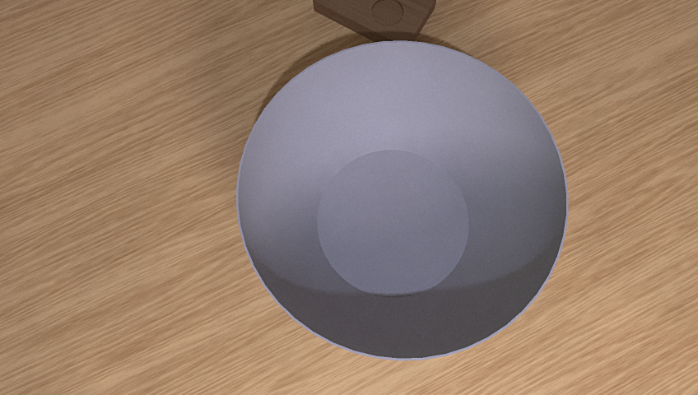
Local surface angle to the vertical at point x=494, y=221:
35 deg
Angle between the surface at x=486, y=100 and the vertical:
21 deg
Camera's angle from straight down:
15 deg
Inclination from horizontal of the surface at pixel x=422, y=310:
55 deg
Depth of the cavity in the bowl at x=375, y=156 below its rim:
0.084 m
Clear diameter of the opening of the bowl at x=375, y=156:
0.194 m
